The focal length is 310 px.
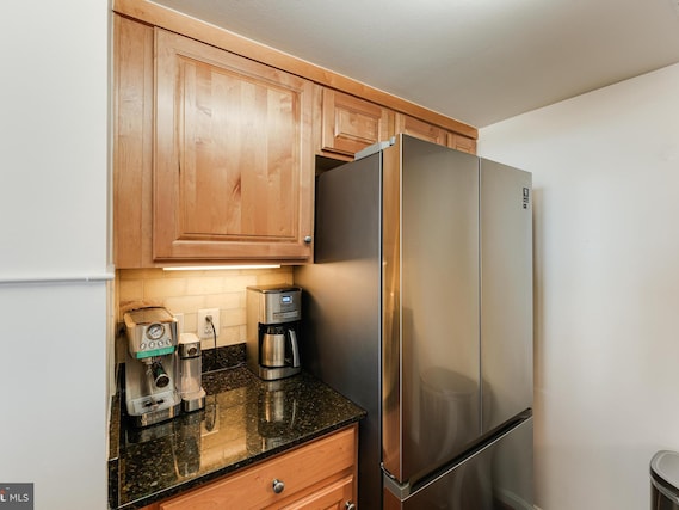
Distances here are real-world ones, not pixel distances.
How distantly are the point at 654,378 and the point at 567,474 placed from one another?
65 centimetres

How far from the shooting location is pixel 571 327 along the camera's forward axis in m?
1.57

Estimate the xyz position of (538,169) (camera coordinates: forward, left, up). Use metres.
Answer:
(1.68, -1.07, 0.46)

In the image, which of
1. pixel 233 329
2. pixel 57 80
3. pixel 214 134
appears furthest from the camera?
pixel 233 329

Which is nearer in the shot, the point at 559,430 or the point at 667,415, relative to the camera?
the point at 667,415

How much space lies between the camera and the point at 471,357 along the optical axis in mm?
1154

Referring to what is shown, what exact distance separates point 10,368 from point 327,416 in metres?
0.84

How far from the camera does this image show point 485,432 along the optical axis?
1.21m

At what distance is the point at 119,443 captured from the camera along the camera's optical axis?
0.89m

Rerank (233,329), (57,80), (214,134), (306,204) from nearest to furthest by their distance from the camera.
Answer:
(57,80) < (214,134) < (306,204) < (233,329)

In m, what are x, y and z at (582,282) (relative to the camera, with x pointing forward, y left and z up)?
(1.53, -1.18, -0.13)

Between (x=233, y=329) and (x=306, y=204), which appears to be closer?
(x=306, y=204)

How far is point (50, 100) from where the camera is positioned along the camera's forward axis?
636 mm

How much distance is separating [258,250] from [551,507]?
1.97 meters

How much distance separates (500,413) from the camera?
1.28m

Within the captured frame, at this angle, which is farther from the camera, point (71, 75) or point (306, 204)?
point (306, 204)

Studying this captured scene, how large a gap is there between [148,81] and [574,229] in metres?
1.91

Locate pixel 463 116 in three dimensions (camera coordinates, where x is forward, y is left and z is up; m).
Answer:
(1.76, -0.70, 0.78)

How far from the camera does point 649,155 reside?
4.42ft

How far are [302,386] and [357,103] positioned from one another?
1.26m

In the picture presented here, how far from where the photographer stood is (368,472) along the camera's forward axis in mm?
1077

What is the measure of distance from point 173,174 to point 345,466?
113 cm

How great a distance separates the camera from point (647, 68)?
4.32 feet
